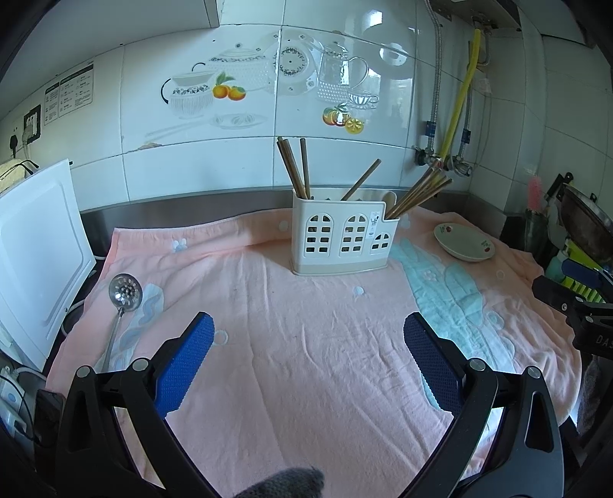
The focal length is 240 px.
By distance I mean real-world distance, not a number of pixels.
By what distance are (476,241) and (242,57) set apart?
71.9 centimetres

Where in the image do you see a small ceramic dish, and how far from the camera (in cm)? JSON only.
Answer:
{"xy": [464, 241], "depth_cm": 55.3}

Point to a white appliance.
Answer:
[36, 264]

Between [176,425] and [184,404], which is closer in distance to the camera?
[176,425]

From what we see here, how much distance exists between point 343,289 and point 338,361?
0.143 m

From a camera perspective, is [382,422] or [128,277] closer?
[382,422]

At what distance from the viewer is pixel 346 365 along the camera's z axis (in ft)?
0.873

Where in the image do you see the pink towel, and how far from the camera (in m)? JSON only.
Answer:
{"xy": [307, 344], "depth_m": 0.291}

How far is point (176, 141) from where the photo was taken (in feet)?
1.230

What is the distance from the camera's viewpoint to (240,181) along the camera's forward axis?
18.17 inches

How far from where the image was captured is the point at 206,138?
1.286 ft

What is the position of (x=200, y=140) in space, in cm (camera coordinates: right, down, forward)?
(-21.1, -20.9, 39.2)

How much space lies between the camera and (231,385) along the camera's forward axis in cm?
22.8

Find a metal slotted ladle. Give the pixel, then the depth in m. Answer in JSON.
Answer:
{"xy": [124, 294], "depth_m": 0.289}

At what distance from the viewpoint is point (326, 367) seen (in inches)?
10.37

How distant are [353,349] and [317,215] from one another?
0.203 meters

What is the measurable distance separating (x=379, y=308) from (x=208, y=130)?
17.55 inches

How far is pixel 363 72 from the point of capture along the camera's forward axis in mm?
399

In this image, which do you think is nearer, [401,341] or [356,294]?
[401,341]

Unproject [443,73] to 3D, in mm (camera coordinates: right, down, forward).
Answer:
(364, -471, 427)

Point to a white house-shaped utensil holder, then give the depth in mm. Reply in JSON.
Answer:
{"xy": [343, 237], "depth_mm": 391}

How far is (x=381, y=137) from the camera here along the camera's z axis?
495 mm
